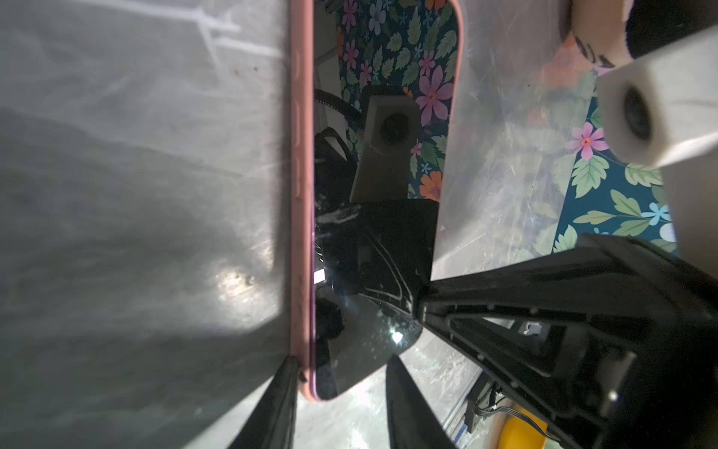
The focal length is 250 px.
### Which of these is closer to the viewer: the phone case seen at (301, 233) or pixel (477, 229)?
phone case seen at (301, 233)

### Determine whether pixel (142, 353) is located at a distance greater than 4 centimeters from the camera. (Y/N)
Y.

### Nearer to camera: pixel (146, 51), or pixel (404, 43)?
pixel (146, 51)

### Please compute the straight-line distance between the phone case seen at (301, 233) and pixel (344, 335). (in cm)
4.4

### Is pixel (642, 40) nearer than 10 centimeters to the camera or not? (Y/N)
N.

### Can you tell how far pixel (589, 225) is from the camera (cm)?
50.2

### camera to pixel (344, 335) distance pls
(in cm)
10.0

